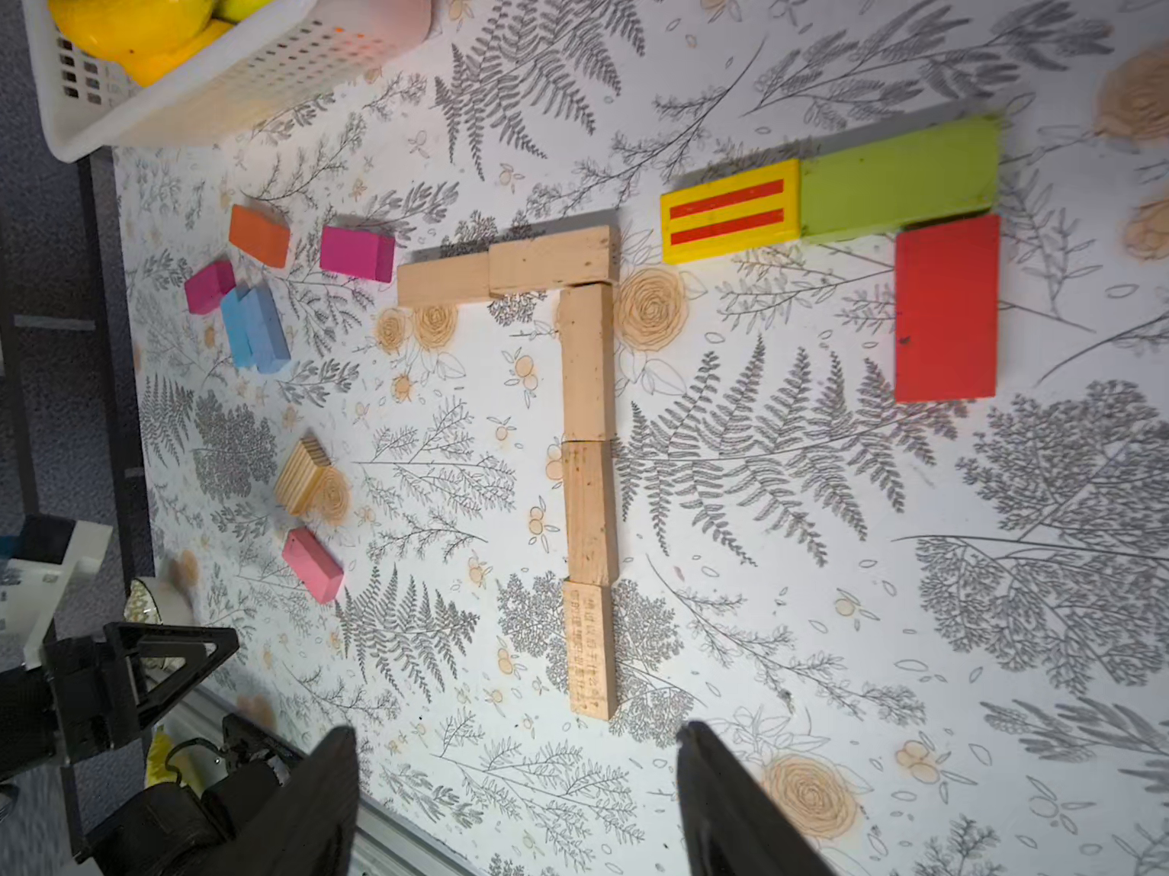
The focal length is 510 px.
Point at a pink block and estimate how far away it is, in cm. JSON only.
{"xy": [354, 252], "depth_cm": 35.7}
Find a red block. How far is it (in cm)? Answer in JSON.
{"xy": [944, 255], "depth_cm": 18.9}
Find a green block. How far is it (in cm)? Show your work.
Position in the image: (924, 176)
Endpoints: (891, 138), (911, 224)
Size in the image = sqrt((911 - 891)**2 + (224 - 138)**2) = 88 px
Real size ~ 3.1 cm
Distance = focal length * real size / size in the image = 510 * 3.1 / 88 = 18.0 cm
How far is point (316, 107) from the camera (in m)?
0.381
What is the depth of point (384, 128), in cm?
34.8
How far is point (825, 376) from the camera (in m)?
0.227
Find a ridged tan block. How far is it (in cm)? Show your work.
Position in the image: (299, 478)
Endpoints: (285, 506), (318, 443)
Size in the image = sqrt((318 - 285)**2 + (506 - 443)**2) = 71 px
Real size ~ 6.2 cm
Distance = focal length * real size / size in the image = 510 * 6.2 / 71 = 44.5 cm
